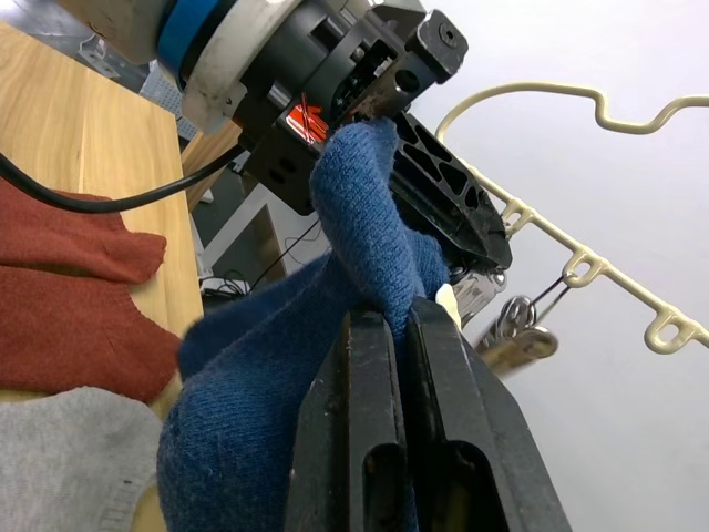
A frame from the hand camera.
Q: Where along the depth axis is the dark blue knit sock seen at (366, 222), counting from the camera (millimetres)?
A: About 93 millimeters.
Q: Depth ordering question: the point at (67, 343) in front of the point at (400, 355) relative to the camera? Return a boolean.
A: False
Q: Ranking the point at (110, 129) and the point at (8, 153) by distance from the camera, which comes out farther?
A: The point at (110, 129).
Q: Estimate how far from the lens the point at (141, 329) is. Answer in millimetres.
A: About 300 millimeters.
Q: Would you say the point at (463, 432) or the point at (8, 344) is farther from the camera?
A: The point at (8, 344).
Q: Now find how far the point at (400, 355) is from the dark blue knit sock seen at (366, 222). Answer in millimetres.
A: About 29 millimeters.
